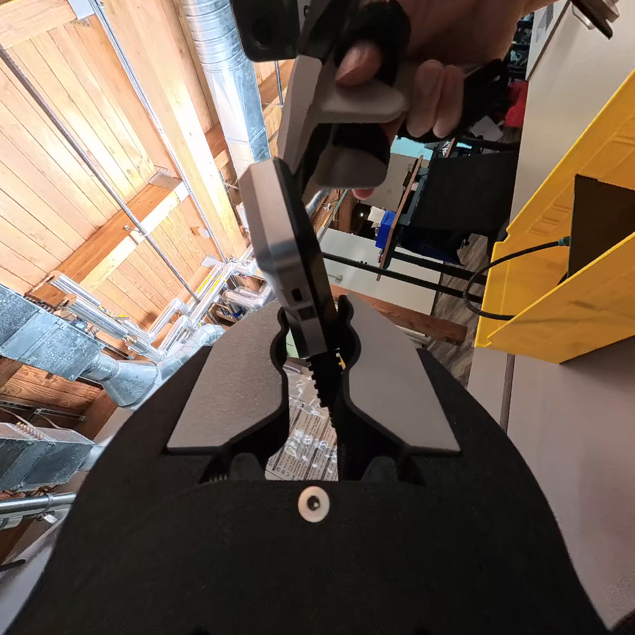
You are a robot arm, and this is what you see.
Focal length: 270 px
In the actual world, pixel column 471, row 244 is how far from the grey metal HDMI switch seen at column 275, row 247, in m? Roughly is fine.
4.9

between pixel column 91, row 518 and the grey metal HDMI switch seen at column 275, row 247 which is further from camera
grey metal HDMI switch seen at column 275, row 247

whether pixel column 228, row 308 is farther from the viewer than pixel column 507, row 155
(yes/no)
Yes.

